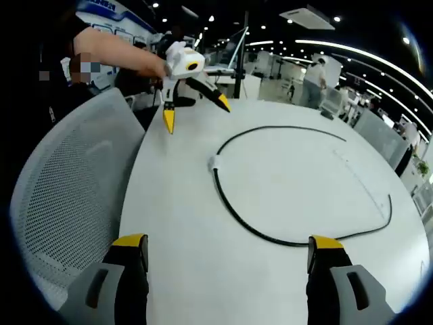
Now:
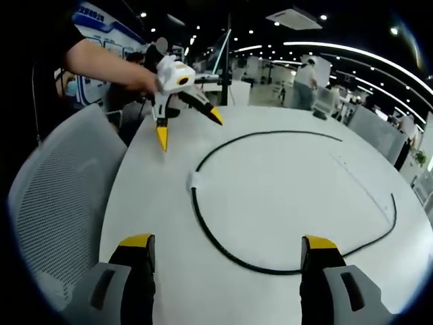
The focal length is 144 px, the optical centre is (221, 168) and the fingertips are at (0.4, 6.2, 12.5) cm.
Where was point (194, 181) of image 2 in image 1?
[216, 162]
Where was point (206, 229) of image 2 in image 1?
[227, 204]
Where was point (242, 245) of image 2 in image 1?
[257, 220]
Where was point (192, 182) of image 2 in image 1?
[214, 163]
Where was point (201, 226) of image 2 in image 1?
[223, 201]
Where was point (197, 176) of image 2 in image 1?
[218, 158]
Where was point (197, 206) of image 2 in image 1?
[219, 184]
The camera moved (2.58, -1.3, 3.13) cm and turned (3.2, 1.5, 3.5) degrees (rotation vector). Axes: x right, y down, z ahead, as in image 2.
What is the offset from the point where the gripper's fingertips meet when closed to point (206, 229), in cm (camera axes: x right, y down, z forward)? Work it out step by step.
In image 1: (227, 204)
Lens distortion: too large to triangulate
Estimated depth ≈ 17.4 cm
Right of the camera ≈ -2.0 cm
Down from the camera ≈ 8.0 cm
From the fingertips = (right, down, depth) − fingertips = (-2.0, 8.0, 17.4) − (0.4, 6.2, 12.5) = (-2.4, 1.8, 4.9) cm
Between the fingers? no
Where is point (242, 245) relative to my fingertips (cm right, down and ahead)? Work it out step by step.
In image 1: (257, 220)
Lens distortion: too large to triangulate
Estimated depth ≈ 16.2 cm
Right of the camera ≈ 2.6 cm
Down from the camera ≈ 9.8 cm
From the fingertips = (right, down, depth) − fingertips = (2.6, 9.8, 16.2) − (0.4, 6.2, 12.5) = (2.2, 3.6, 3.7) cm
Between the fingers? no
